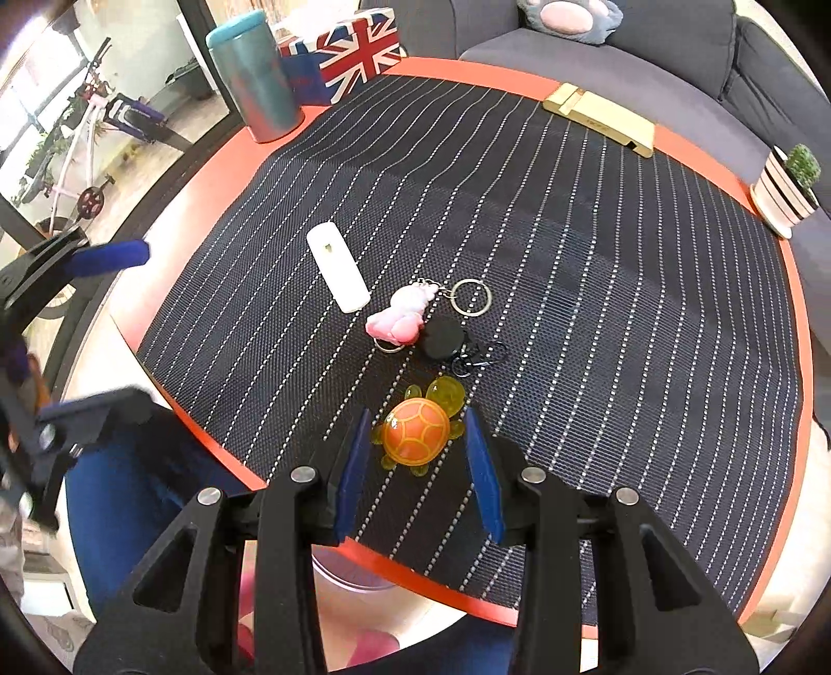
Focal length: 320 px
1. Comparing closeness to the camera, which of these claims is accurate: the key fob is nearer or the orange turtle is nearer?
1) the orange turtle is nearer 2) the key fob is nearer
1)
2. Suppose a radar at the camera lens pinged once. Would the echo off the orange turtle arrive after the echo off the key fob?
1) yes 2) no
2)
